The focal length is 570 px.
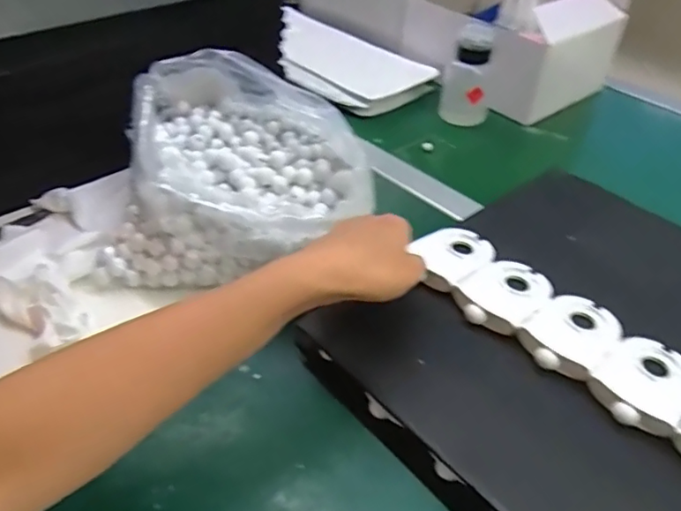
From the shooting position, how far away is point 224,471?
0.387 meters

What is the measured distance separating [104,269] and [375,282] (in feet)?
0.836

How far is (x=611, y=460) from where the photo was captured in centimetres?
36.9

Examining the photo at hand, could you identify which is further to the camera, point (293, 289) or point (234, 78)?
point (234, 78)

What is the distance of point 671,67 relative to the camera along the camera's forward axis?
51.65 inches

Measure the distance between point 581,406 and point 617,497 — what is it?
6.1 centimetres

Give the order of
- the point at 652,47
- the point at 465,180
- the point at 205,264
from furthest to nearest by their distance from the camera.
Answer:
the point at 652,47 > the point at 465,180 > the point at 205,264

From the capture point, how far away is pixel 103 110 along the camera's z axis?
1.852 feet

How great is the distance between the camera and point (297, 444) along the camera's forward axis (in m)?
0.407

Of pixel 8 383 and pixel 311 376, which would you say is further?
pixel 311 376

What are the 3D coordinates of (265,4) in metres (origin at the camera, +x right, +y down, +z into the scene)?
(-0.081, -0.272, 0.620)

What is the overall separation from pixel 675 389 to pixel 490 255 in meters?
0.175

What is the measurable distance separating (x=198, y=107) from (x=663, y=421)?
0.483 meters

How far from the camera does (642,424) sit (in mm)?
375

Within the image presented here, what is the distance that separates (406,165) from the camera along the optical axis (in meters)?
0.678

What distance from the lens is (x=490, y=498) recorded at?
0.352m

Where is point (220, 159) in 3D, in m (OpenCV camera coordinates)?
(-0.103, -0.083, 0.496)

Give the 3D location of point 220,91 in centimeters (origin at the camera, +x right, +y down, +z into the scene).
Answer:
(-12.3, -16.9, 59.1)

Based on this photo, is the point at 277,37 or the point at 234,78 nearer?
the point at 234,78

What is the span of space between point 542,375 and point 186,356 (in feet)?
0.823

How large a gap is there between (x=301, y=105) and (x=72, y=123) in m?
0.236

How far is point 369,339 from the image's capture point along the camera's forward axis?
0.444 m

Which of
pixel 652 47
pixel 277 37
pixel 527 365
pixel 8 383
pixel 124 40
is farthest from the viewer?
pixel 652 47
